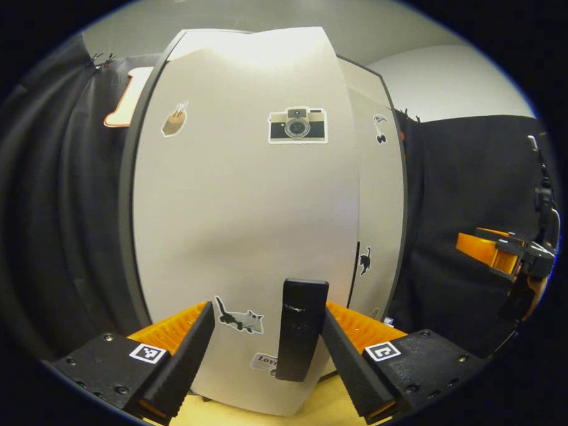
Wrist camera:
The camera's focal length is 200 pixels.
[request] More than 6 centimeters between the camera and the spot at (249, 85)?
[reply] Yes
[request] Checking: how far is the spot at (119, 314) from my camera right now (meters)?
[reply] 0.444 meters
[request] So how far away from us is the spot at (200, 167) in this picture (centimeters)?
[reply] 16.0 centimeters
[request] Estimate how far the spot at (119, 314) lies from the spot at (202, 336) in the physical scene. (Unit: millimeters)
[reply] 716 millimeters
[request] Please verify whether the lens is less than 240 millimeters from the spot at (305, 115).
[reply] Yes
